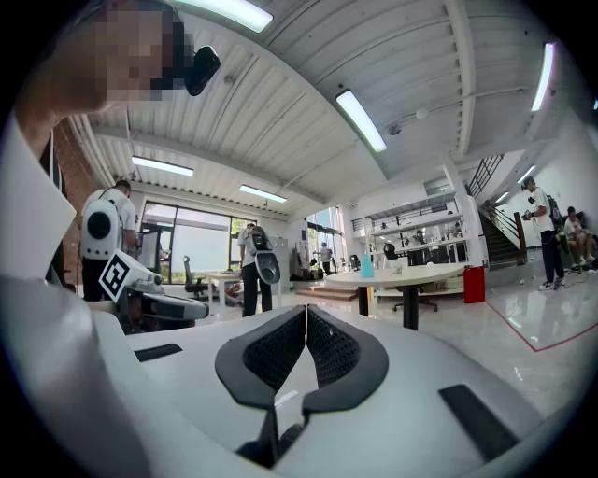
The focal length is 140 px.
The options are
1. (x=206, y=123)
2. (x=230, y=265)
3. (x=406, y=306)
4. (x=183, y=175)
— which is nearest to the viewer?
(x=406, y=306)

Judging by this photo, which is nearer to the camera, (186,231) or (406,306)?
(406,306)

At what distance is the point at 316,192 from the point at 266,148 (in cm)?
201.2

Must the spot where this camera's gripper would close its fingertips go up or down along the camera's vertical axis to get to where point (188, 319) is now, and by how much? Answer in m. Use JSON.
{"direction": "down", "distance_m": 0.065}

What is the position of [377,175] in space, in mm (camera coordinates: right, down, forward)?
(1872, -1559, 3160)

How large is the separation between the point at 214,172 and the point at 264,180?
1.220 m

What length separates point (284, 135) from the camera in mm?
2037

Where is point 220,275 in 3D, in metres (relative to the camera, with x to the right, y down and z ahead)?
(-1.124, 0.519, 1.735)

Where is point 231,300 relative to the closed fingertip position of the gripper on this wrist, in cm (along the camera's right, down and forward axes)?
(-163.7, 136.9, 276.0)

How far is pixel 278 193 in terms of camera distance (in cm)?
402.3

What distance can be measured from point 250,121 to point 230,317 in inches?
126.74

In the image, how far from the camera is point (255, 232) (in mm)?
1773

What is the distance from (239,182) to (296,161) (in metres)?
1.616

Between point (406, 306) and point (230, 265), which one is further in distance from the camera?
point (230, 265)

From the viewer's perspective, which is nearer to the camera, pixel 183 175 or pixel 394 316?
pixel 394 316

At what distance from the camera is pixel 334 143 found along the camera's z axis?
222.7cm

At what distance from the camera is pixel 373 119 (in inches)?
66.39

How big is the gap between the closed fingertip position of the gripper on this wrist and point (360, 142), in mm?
2632

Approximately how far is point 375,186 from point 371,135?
1862 mm

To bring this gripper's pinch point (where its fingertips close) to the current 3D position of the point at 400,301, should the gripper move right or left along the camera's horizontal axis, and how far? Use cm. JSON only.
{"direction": "right", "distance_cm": 196.4}

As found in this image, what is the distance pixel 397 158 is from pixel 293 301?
417.3cm

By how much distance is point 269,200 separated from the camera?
4398 millimetres

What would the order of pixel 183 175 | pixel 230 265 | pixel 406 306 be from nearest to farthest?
pixel 406 306 < pixel 183 175 < pixel 230 265

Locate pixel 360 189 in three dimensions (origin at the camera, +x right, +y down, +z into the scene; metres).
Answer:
(1.528, -1.318, 3.558)

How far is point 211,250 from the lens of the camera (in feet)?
12.746

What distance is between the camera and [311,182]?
348.9 centimetres

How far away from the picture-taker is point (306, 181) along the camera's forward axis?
342.9cm
